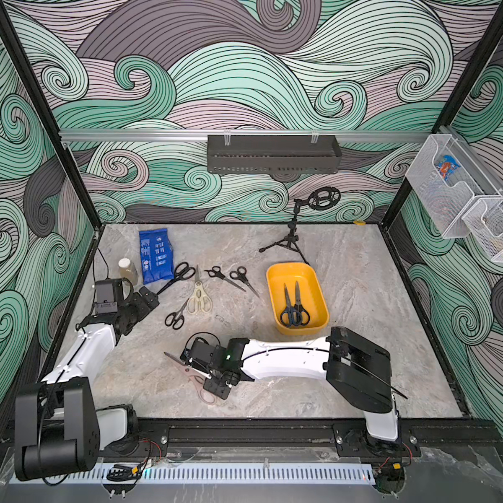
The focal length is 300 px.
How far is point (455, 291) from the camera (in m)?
0.91
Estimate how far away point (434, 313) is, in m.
0.99
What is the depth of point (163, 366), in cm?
87.3
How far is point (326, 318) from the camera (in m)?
0.90
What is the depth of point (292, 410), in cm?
79.5
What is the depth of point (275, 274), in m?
1.03
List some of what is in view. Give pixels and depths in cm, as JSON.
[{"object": "black handled grey scissors", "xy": [176, 320], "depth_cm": 95.9}, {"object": "black scissors near packet", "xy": [182, 271], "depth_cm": 107.8}, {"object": "black mini tripod stand", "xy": [325, 198], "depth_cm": 92.0}]
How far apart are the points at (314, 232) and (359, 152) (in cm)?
33.4
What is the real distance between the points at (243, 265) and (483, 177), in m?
0.72
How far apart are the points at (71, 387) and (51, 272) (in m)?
0.65
